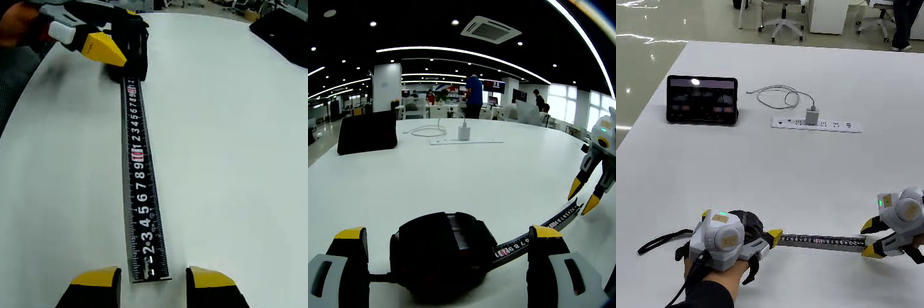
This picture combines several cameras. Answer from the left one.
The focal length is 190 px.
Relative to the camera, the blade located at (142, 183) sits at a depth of 15 cm.
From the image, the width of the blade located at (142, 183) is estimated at 3 cm.
